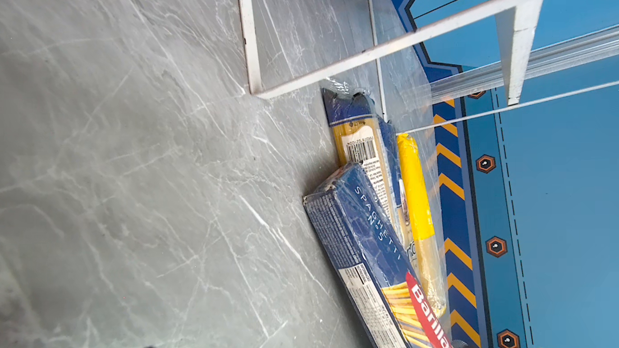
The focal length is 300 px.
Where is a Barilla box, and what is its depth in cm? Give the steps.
Location: (352, 226)
Edge pixels: (359, 315), (420, 285)
Size in pixels = sqrt((420 - 359)^2 + (315 - 285)^2) = 68 px
Actual size ≈ 5.6 cm
Distance = focal length * actual size / size in pixels = 300 * 5.6 / 68 = 24.7 cm
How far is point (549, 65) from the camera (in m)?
0.725
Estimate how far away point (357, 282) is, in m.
0.252
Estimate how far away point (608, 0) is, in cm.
59.5
